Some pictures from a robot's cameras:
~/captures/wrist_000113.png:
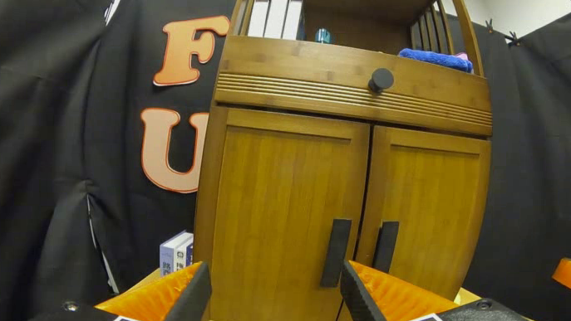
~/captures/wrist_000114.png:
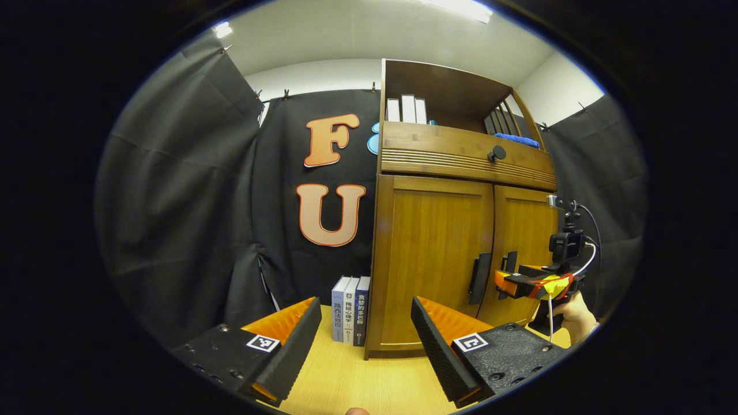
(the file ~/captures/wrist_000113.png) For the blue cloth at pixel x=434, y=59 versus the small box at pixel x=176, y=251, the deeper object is the small box.
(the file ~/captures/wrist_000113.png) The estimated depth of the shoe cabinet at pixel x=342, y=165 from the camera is 448 mm.
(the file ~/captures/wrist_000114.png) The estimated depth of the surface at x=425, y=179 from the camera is 385 mm.
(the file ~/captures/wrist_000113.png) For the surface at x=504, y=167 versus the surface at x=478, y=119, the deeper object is the surface at x=504, y=167.
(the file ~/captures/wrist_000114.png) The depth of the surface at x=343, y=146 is 853 mm.
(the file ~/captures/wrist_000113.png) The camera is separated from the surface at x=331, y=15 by 810 mm.
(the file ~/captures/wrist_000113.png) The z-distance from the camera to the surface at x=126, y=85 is 868 mm.
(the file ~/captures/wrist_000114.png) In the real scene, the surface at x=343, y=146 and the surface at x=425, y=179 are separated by 596 mm, point to point.
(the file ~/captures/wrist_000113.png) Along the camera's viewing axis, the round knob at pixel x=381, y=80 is 406 mm out.
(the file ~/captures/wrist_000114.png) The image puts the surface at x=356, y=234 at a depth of 852 mm.
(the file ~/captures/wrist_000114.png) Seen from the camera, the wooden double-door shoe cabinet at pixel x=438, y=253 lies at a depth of 380 mm.
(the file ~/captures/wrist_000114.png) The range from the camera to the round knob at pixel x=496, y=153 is 338 mm.
